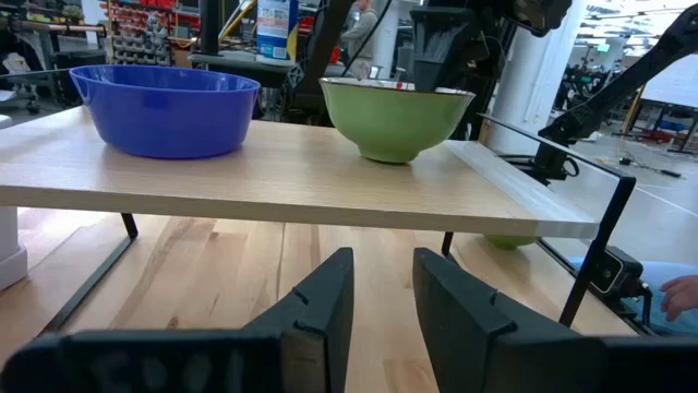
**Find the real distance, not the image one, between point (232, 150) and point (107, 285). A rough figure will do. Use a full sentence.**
The estimated distance from point (107, 285) to point (232, 150) is 7 inches.

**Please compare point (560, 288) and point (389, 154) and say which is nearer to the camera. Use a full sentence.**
Of point (560, 288) and point (389, 154), the lower depth value goes to point (389, 154).

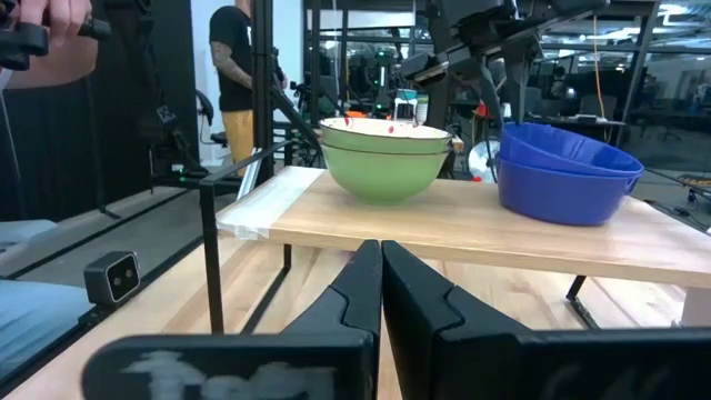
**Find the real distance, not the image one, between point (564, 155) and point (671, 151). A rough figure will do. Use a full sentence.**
The estimated distance from point (671, 151) to point (564, 155) is 152 inches.

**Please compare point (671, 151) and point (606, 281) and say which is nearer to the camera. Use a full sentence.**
Of point (671, 151) and point (606, 281), the lower depth value goes to point (606, 281).

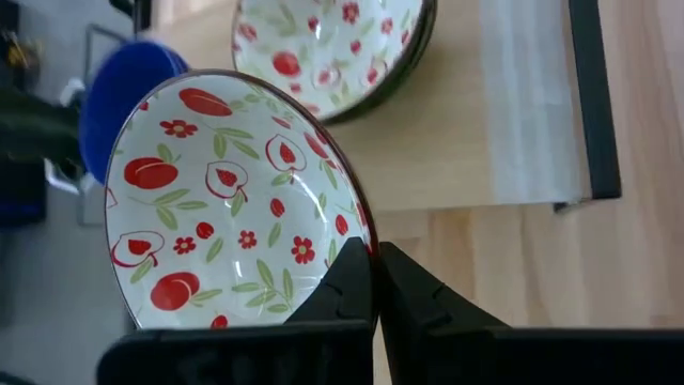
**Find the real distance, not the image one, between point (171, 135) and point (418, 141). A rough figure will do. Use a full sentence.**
The estimated distance from point (418, 141) to point (171, 135) is 6 inches.

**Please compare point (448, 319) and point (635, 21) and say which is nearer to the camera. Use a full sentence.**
Of point (448, 319) and point (635, 21), the lower depth value goes to point (448, 319).

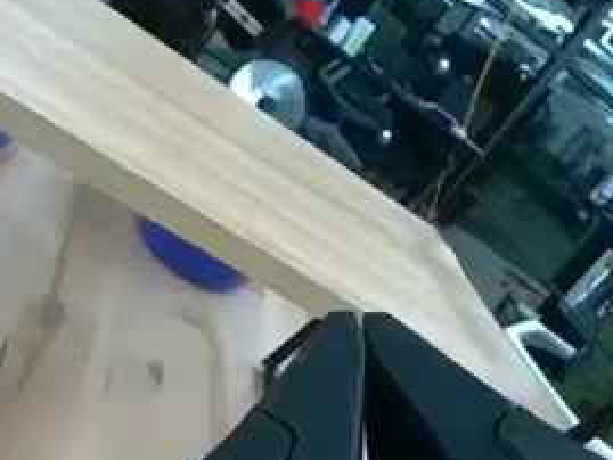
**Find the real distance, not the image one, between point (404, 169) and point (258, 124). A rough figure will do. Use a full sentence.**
The estimated distance from point (258, 124) to point (404, 169) is 133 inches.

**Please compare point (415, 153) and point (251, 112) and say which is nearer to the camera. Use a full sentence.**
Of point (415, 153) and point (251, 112), the lower depth value goes to point (251, 112).

